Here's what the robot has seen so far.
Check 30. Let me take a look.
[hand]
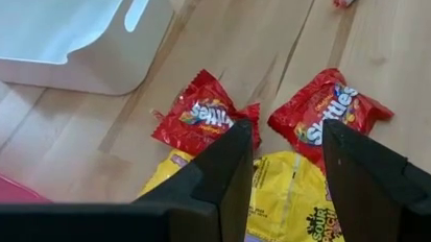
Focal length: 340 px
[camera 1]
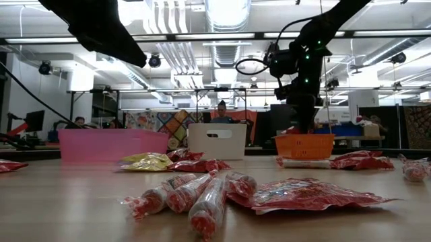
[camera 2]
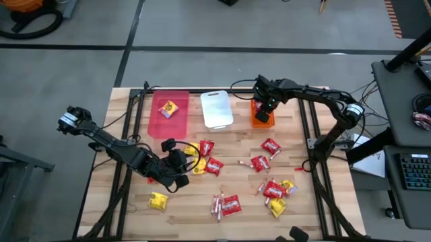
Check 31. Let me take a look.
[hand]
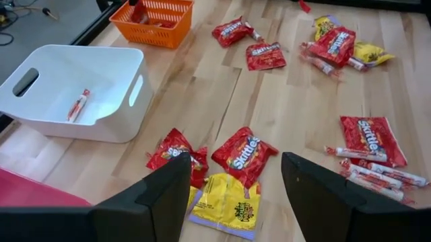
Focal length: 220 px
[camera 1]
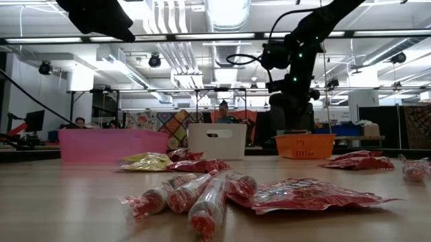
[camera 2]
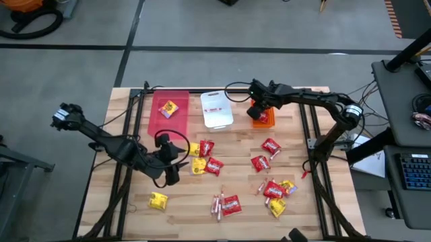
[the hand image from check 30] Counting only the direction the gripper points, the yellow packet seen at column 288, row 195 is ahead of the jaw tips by 9.6cm.
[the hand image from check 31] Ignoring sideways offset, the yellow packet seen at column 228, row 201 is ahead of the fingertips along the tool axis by 13.1cm.
